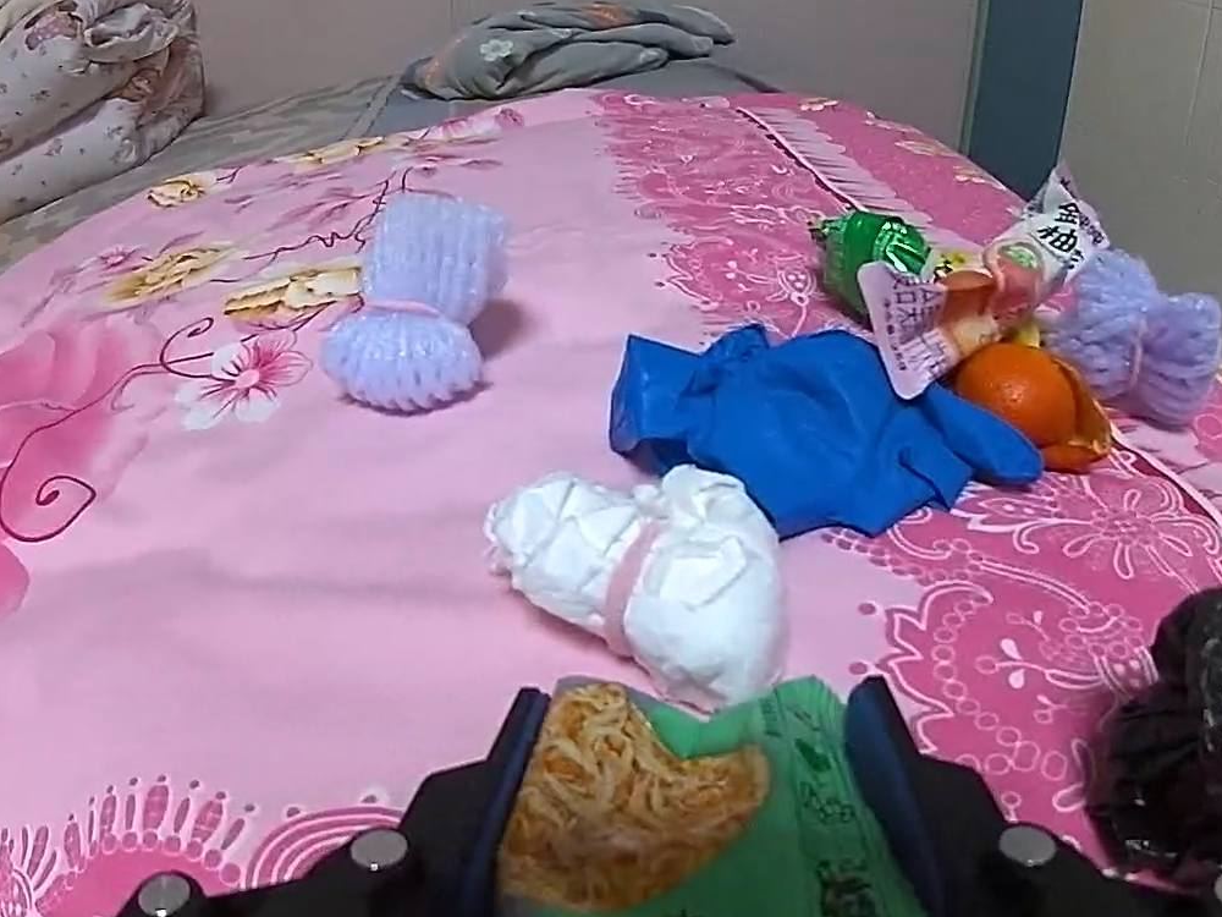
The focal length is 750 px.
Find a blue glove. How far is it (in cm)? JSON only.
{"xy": [804, 417], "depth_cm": 20.6}
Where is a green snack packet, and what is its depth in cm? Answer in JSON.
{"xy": [804, 902], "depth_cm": 7.8}
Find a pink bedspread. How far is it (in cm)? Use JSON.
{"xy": [104, 604], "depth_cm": 17.4}
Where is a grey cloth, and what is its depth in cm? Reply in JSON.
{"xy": [546, 47], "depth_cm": 95.6}
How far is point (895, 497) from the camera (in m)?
0.201
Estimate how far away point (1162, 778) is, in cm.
10.4
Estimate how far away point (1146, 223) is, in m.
1.095
